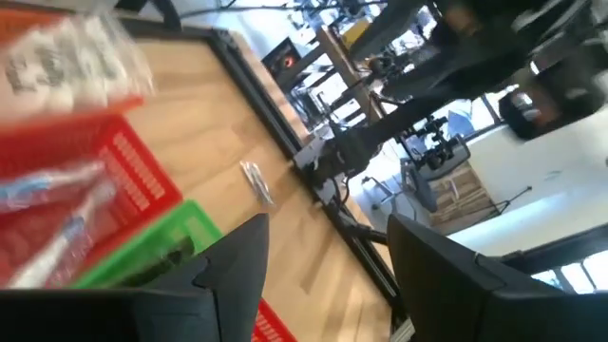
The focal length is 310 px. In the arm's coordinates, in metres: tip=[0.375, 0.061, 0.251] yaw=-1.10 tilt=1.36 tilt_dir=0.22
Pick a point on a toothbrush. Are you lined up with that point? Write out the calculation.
Toothbrush: at (30, 278)
Spot straight below the gripper: below the picture
Gap right in the picture ≈ -0.054 m
Gap up in the picture ≈ 0.034 m
Picture right, in the arm's axes = (cos(yaw), sin(yaw)) = (cos(-1.10), sin(-1.10)) = (0.454, -0.891)
Picture up, in the arm's axes = (-sin(yaw), cos(yaw)) = (0.891, 0.454)
Move = gap right × picture right + gap up × picture up = -0.054 × (0.454, -0.891) + 0.034 × (0.891, 0.454) = (0.006, 0.064) m
Goal = tip + move = (0.375, 0.061) + (0.006, 0.064) = (0.381, 0.125) m
Distance to move = √(0.006² + 0.064²) = 0.064 m
Lined up (within 0.02 m)? 0.064 ≥ 0.02, so no
